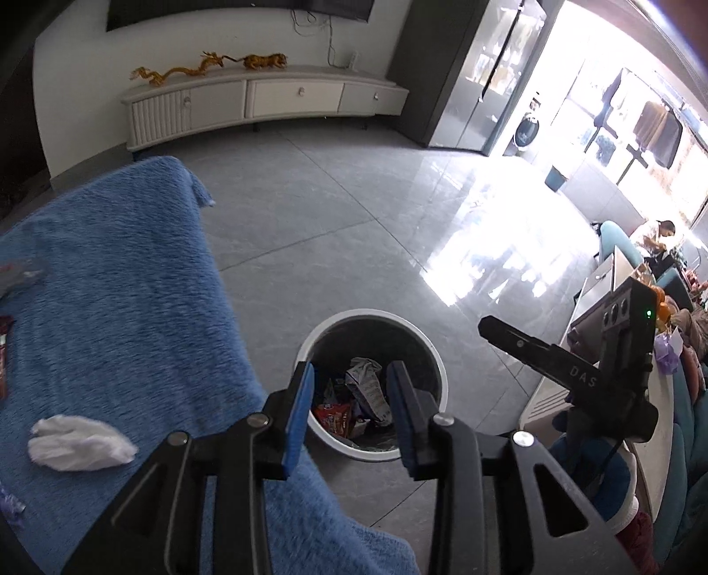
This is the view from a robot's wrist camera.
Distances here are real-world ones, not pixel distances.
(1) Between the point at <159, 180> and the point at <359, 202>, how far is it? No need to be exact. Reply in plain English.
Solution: The real-world distance between the point at <359, 202> and the point at <159, 180> is approximately 0.9 metres.
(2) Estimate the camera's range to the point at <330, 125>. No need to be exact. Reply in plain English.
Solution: By my estimate, the point at <330, 125> is 1.6 metres from the camera.
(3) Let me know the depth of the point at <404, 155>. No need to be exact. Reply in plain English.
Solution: The point at <404, 155> is at a depth of 1.5 metres.
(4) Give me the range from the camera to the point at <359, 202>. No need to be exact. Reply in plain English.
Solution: The z-distance from the camera to the point at <359, 202> is 1.1 metres.
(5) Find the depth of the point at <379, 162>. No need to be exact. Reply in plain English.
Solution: The point at <379, 162> lies at roughly 1.4 metres from the camera.
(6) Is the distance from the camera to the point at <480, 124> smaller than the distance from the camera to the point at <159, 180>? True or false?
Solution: false
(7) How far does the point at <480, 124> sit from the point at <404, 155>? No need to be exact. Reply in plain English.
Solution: The estimated distance from the point at <480, 124> to the point at <404, 155> is 1.0 metres.
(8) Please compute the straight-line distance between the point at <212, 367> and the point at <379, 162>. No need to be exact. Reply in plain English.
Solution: The point at <379, 162> lies at a distance from the point at <212, 367> of about 1.5 metres.
